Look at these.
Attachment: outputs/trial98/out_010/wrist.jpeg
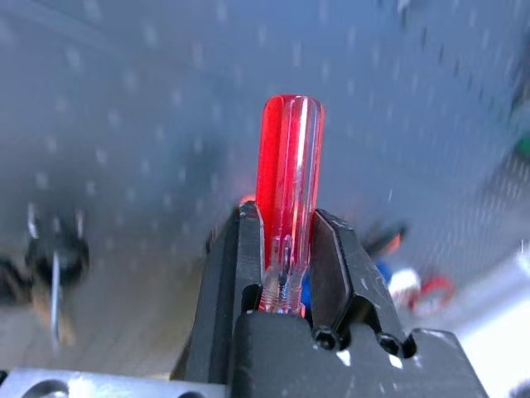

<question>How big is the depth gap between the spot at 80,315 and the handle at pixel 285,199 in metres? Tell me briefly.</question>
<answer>By about 0.136 m.</answer>
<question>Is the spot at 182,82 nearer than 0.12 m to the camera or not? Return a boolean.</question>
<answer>False</answer>
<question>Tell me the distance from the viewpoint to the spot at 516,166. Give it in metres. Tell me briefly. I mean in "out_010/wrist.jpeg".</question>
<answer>Looks like 0.397 m.</answer>
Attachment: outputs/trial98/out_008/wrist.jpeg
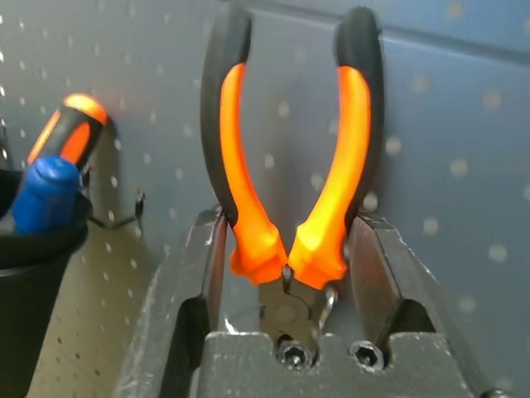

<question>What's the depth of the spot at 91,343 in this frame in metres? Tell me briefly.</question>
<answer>I'd say 0.260 m.</answer>
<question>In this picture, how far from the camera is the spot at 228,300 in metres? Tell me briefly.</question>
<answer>Roughly 0.183 m.</answer>
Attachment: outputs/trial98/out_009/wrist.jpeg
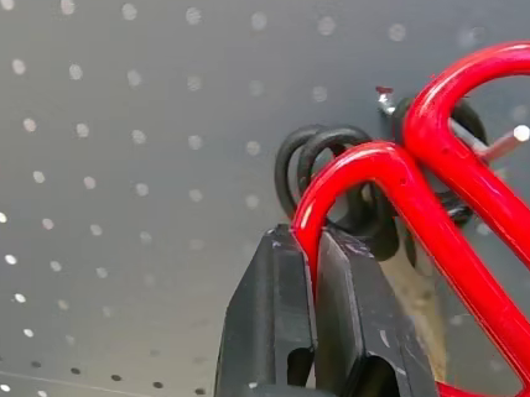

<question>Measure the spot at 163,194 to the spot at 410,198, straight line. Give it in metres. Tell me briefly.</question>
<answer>Straight line: 0.129 m.</answer>
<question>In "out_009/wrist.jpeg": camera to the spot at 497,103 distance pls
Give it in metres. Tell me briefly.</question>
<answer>Roughly 0.170 m from the viewpoint.</answer>
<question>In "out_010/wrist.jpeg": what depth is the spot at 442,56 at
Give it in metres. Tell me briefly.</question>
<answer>The camera is 0.229 m from the spot at 442,56.</answer>
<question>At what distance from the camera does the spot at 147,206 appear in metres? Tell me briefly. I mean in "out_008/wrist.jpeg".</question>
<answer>That's 0.197 m.</answer>
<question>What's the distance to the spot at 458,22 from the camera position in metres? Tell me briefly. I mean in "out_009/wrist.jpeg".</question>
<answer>It's 0.161 m away.</answer>
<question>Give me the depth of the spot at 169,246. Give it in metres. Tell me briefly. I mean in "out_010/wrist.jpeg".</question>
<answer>The camera is 0.246 m from the spot at 169,246.</answer>
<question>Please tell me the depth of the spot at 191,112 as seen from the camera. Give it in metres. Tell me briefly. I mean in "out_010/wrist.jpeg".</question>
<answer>About 0.182 m.</answer>
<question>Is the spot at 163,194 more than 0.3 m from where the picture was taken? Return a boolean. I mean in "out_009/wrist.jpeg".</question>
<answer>False</answer>
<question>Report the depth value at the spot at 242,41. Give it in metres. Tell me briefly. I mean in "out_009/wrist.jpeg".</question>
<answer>Somewhere near 0.176 m.</answer>
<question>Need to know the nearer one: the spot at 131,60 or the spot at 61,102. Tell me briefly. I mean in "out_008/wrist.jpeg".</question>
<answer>the spot at 131,60</answer>
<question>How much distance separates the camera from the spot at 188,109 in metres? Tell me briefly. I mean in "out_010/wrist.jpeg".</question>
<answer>I'd estimate 0.180 m.</answer>
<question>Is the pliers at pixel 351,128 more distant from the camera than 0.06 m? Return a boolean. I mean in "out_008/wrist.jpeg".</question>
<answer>True</answer>
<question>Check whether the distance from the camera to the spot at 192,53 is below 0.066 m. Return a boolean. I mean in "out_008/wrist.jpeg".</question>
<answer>False</answer>
